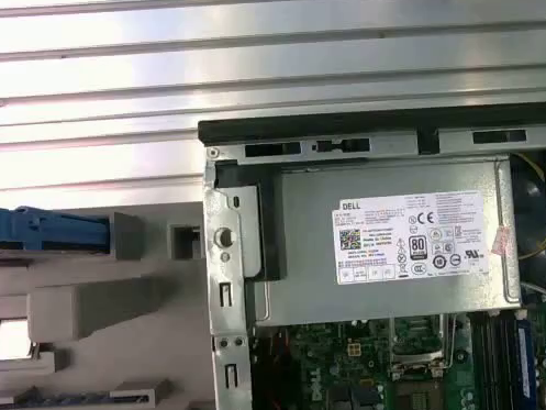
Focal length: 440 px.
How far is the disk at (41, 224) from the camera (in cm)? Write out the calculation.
Physical size ≈ 2.3 cm
Edges: (41, 249), (42, 209)
Apparent size = √((42 - 41)² + (249 - 209)²) = 40 px
Distance = focal length × physical size / apparent size = 440 × 2.3 / 40 = 25.3 cm
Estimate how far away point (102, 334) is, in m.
0.363
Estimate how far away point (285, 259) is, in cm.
21.8
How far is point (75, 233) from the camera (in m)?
0.288
